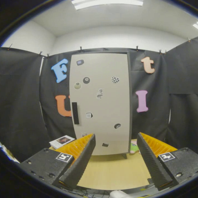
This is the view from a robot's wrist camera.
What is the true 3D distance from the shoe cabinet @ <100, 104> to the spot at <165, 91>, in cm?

around 88.1 cm

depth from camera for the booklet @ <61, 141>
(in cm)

around 75.3 cm

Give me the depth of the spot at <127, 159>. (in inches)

around 21.6 in

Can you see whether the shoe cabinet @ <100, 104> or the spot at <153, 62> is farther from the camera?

the spot at <153, 62>

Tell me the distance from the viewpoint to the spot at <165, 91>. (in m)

around 0.831 m

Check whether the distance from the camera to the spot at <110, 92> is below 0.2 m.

nope

